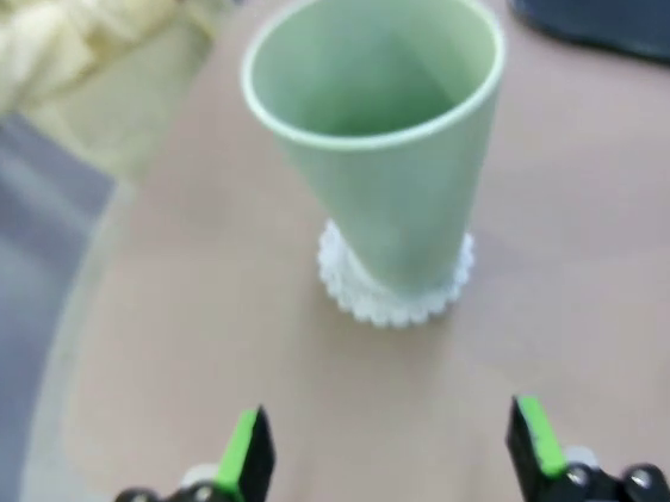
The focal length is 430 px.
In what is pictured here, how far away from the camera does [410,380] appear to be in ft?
0.788

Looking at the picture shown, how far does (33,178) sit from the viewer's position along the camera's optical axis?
191.5 centimetres

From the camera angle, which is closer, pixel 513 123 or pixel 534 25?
pixel 513 123

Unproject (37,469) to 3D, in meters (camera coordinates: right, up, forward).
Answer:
(-1.289, -0.909, 1.377)

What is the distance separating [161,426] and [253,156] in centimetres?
21.0

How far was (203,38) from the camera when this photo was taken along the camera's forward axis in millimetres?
600

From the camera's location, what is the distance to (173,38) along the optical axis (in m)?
0.535

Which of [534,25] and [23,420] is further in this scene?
[23,420]

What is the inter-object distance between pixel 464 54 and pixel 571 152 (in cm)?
17.1

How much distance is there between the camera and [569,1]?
33.5 centimetres

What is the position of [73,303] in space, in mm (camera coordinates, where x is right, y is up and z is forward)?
(-1091, -205, 1575)

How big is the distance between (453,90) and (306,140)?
92mm

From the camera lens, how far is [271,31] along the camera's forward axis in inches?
5.67

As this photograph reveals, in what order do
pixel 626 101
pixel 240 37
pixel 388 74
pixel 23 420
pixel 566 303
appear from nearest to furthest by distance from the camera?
pixel 388 74, pixel 566 303, pixel 626 101, pixel 240 37, pixel 23 420

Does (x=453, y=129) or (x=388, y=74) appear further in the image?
(x=388, y=74)

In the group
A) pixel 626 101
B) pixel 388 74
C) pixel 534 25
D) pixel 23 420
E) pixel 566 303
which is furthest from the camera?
pixel 23 420

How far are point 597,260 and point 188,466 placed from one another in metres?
0.294

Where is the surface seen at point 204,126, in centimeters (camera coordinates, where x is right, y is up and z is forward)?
(-11.4, 10.9, 35.9)

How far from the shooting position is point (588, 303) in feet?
0.762

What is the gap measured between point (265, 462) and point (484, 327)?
6.60 inches

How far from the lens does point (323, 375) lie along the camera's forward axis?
0.253 m

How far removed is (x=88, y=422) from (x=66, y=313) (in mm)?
1606

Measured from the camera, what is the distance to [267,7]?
421mm
